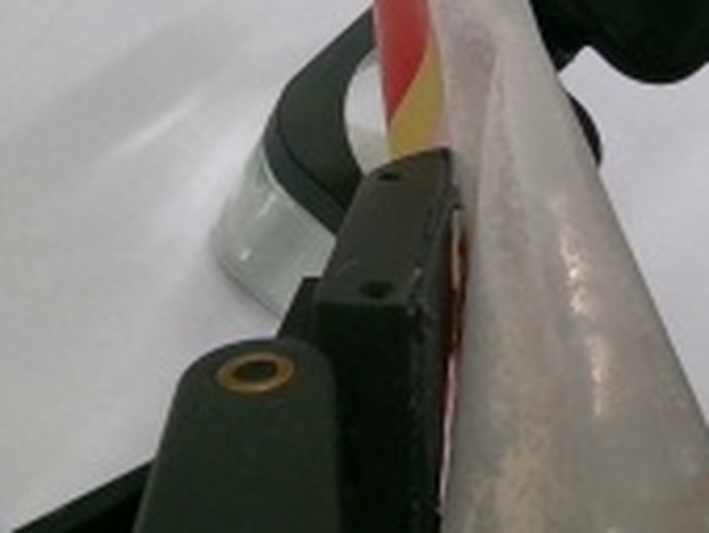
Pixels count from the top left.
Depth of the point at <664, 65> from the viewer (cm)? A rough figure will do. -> 23
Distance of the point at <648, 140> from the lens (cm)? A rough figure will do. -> 35
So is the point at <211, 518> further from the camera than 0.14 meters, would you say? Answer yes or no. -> no
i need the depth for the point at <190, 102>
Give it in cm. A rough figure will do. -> 30
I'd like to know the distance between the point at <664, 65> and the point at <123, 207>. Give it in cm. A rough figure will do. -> 16
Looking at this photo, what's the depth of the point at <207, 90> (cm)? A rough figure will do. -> 30
